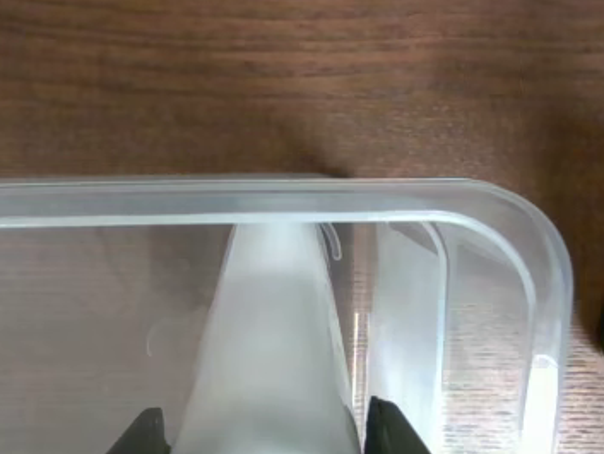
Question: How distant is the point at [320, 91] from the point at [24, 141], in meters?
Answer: The Euclidean distance from the point at [24, 141] to the point at [320, 91] measures 0.098 m.

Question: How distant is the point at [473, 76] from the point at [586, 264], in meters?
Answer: The Euclidean distance from the point at [586, 264] to the point at [473, 76] measures 0.080 m.

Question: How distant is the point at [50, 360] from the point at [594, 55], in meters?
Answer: The Euclidean distance from the point at [594, 55] to the point at [50, 360] measures 0.213 m.

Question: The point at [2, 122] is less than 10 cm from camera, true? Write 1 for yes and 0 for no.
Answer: 0

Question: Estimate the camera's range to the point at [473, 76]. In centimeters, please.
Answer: Looking through the camera, the point at [473, 76] is about 19.0 cm away.

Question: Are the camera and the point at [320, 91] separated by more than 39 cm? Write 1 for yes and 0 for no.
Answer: 0

